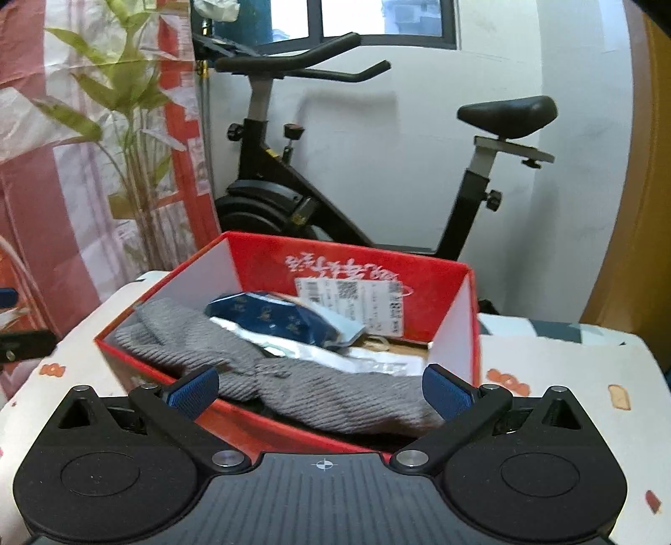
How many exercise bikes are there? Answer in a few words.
Just one
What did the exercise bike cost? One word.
Unknown
Taking depth into account, what's the distance between the spot at <120, 172> and the pouch @ <273, 315>?
Just about 44.8 cm.
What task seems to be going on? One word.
Packing
